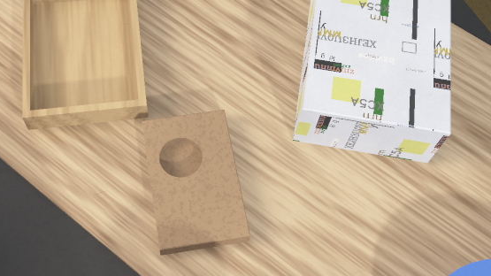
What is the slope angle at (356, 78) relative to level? 0°.
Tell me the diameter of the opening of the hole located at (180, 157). 1.0 inches.
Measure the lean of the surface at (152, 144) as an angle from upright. 90°.
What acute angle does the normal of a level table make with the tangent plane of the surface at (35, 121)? 0°.
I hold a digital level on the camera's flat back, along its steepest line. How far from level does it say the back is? 26°.
